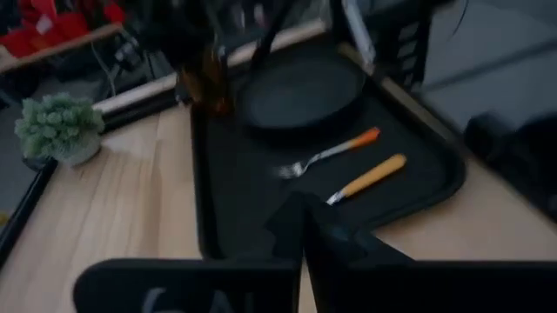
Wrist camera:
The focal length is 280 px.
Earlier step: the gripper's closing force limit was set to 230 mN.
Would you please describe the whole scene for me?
A dark tray sits on a light wooden table, holding a round dark item and a couple of utensils with orange and tan handles. A small potted plant stands to the left, and the background is dim and cluttered with some red items. Dark parts of the gripper are visible along the bottom.
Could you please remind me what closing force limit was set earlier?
230 mN
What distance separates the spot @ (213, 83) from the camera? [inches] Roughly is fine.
23 inches.
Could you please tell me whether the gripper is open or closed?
The gripper appears to be closed, with its dark fingers together near the bottom of the view.
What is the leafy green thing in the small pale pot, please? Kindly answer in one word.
Plant
